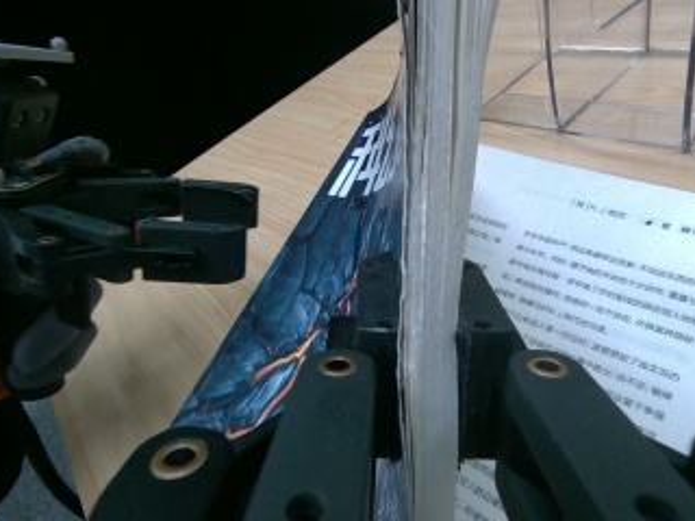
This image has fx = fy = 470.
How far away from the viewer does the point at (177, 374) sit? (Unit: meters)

Approximately 0.289 m

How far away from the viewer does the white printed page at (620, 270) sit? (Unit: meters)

Approximately 0.170 m

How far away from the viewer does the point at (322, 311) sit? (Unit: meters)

Approximately 0.189 m

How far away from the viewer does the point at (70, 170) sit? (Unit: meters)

Approximately 0.235 m

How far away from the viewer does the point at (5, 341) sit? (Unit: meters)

Approximately 0.221 m

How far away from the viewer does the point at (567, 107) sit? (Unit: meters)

Approximately 0.328 m

